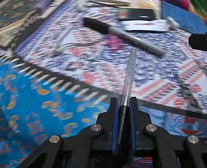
3D dist the black-capped grey marker seen at 121,34 to the point at 138,79 = 7 cm
range to the black-capped grey marker seen at 121,34 = 18 cm
direct distance the point at 154,60–the point at 99,72 = 8 cm
the point at 24,101 z distance from camera = 13 cm
true distance the point at 24,101 to the point at 162,20 = 24 cm
the point at 154,60 depth estimate = 17 cm
